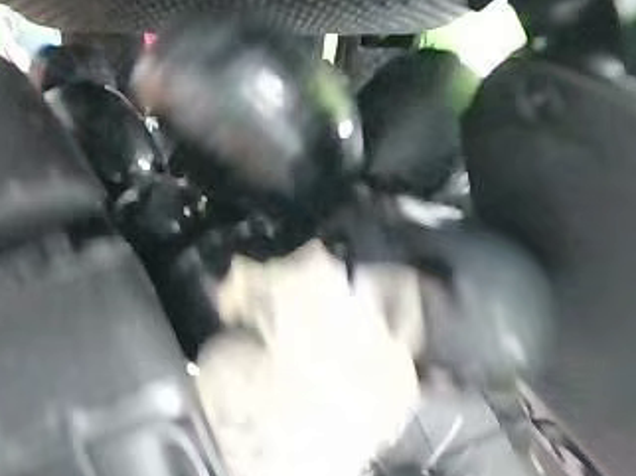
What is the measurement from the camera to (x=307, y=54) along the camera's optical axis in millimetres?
89

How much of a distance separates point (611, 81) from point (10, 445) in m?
0.063

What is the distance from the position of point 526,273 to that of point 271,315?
0.032m

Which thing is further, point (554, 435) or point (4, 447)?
point (554, 435)

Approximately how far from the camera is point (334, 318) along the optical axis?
3.23 inches

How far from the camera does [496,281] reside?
0.238 ft

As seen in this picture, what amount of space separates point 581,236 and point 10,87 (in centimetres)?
7.1

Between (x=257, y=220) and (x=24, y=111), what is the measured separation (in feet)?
0.121

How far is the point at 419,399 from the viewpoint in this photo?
8.3 centimetres

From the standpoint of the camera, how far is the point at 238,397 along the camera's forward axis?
8.0 centimetres

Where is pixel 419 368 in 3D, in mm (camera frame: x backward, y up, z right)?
(-77, -16, 12)

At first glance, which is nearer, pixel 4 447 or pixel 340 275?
pixel 4 447

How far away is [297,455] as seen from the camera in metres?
0.082

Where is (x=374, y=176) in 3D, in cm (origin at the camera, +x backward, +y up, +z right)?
(-11.0, 1.1, 1.0)

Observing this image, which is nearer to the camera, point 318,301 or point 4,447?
point 4,447

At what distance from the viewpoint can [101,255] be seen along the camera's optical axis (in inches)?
2.57

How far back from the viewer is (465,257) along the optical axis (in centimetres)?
7.3

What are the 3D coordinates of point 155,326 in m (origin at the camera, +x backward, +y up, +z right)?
(-0.060, -0.009, -0.017)

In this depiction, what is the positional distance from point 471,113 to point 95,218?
0.155 ft

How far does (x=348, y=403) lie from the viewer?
8.3 cm

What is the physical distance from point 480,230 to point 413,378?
2.1cm
